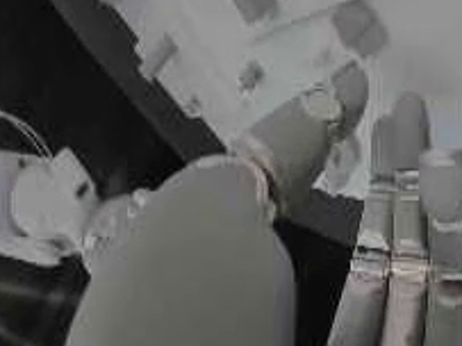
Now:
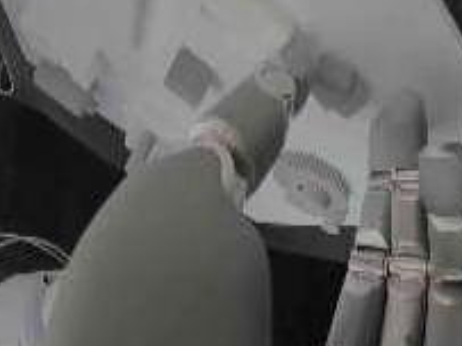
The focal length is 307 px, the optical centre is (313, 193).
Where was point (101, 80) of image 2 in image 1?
out of view
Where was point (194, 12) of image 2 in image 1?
out of view
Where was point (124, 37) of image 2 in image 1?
out of view
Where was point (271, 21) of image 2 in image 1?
out of view
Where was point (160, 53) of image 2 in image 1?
out of view
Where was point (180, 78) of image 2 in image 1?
out of view
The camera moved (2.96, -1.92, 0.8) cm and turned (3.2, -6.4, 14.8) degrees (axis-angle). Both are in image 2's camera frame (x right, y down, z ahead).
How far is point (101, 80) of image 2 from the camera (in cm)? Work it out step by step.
In image 1: out of view, so can't triangulate
Depth by eye: about 23.9 cm
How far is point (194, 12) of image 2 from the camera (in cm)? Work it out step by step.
In image 1: out of view, so can't triangulate
Depth by eye: about 12.1 cm
